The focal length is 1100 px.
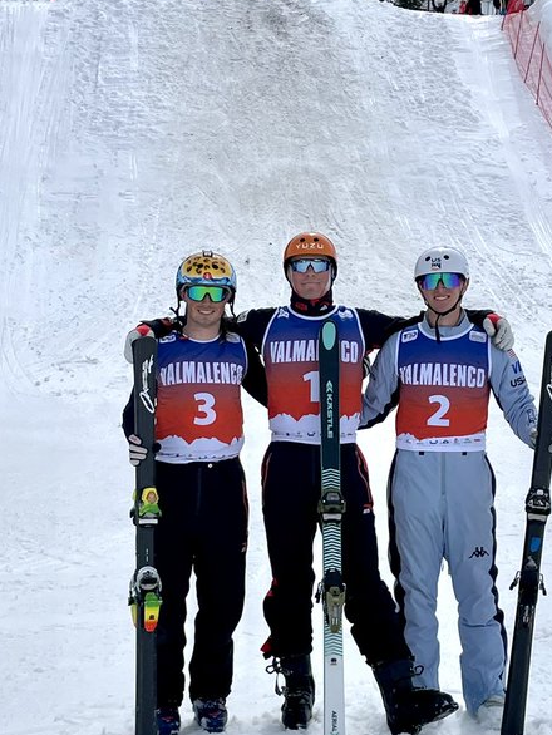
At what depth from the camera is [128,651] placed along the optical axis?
18.2 ft

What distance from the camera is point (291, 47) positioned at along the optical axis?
79.8 feet

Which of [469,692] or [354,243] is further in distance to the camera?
[354,243]

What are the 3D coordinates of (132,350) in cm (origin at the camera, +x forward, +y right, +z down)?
(417, -54, -6)

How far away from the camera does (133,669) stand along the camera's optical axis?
17.4 ft

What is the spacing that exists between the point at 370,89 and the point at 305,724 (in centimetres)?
1970

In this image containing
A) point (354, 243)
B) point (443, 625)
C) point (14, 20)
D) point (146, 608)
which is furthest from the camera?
point (14, 20)

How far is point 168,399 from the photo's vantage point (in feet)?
14.4

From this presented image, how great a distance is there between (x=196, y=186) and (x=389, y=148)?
3.81 metres

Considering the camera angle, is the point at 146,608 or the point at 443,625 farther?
the point at 443,625

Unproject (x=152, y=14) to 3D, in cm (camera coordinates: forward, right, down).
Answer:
(2524, -277, -794)

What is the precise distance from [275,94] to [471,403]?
18.9 metres

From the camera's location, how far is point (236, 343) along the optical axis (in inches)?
177

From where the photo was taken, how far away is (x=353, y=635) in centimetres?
438

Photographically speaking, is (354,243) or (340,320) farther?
(354,243)

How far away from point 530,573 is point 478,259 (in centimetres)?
1273

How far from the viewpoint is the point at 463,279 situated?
450cm

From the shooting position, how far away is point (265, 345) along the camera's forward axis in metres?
4.51

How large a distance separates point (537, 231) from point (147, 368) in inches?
566

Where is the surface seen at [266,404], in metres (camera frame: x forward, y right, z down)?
(4.55, -0.04, 0.15)

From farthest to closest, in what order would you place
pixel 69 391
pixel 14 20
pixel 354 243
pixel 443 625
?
pixel 14 20 → pixel 354 243 → pixel 69 391 → pixel 443 625

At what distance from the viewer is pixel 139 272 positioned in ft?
53.1

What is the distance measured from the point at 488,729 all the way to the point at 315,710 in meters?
0.72
